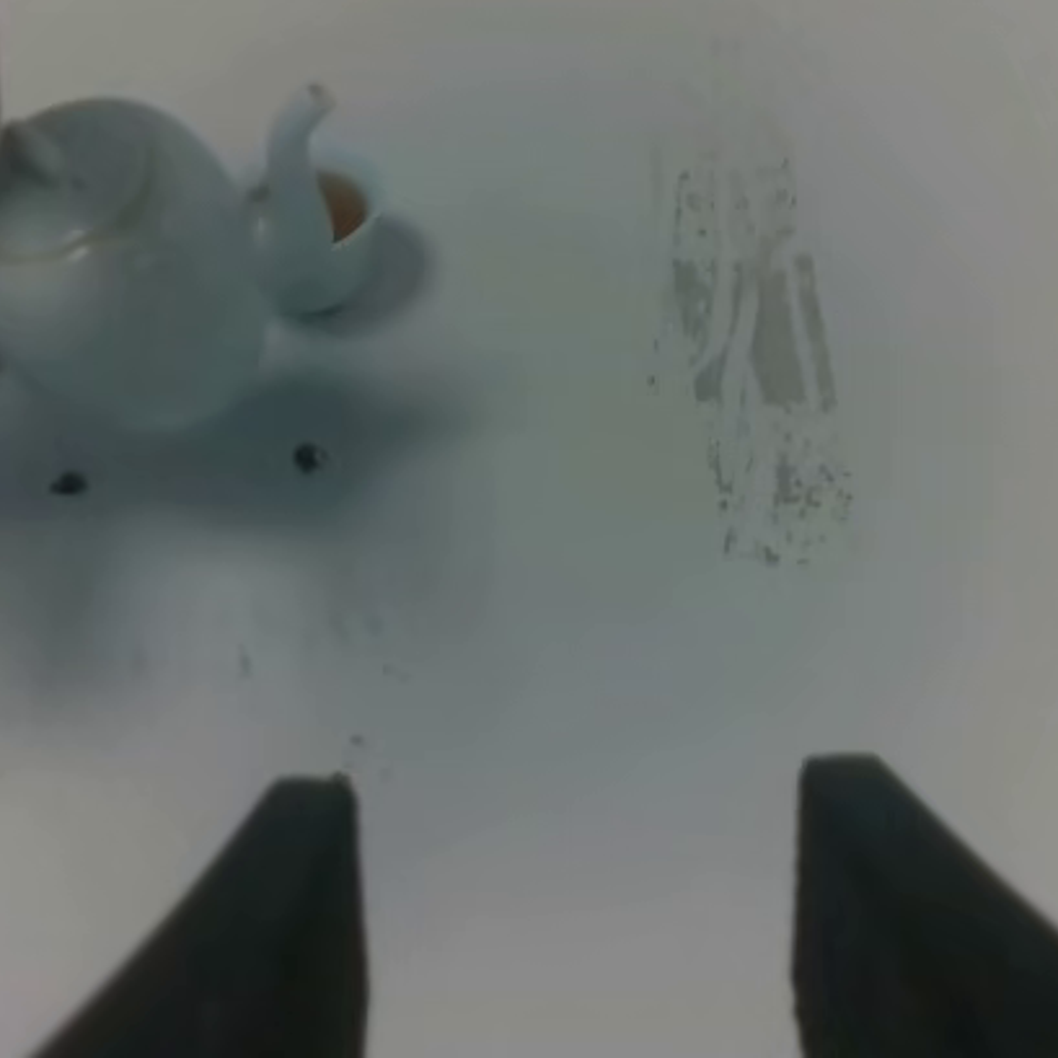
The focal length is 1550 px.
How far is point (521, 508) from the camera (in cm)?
44.9
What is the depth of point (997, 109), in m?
0.546
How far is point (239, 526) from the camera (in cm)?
45.4
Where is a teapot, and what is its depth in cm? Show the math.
Location: (120, 275)
Edge pixels: (148, 106), (167, 429)
Span in the image = √((167 - 148)² + (429 - 106)²) = 324 px
Real span ≈ 7.8 cm
Distance = focal length · real span / span in the image = 1550 · 7.8 / 324 = 37.3 cm
